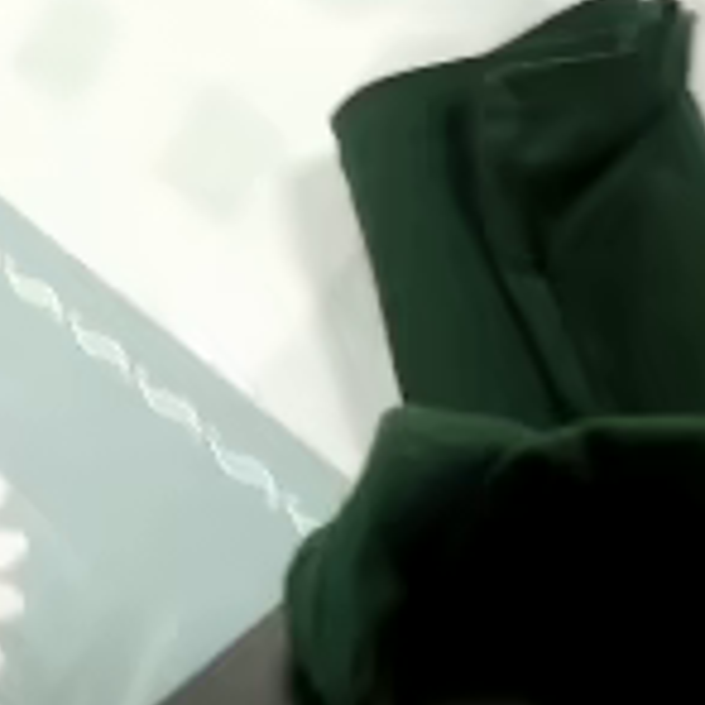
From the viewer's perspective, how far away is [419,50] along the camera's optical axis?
0.38 meters

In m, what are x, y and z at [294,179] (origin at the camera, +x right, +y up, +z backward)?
(-0.020, 0.061, -0.387)

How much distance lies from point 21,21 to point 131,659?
0.833 feet

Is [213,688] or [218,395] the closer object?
[213,688]

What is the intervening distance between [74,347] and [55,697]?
0.12 meters

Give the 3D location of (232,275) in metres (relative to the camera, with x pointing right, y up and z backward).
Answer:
(-0.042, 0.027, -0.386)

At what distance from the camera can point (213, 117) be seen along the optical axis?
40.7cm

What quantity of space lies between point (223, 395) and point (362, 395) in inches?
1.96

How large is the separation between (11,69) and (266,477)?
20.2 centimetres

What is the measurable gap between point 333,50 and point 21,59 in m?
0.13

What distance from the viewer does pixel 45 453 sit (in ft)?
1.28

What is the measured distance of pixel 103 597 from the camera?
1.218ft

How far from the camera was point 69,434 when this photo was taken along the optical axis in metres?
0.39

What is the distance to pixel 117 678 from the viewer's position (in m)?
0.36

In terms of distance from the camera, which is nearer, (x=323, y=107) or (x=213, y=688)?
(x=213, y=688)

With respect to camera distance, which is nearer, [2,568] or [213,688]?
[213,688]

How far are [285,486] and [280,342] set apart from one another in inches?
1.95

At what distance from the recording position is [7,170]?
0.43m

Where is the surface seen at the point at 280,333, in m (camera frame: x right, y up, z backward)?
(-0.024, 0.006, -0.373)

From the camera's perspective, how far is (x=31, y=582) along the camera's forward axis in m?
0.38

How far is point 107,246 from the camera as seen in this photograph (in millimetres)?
407
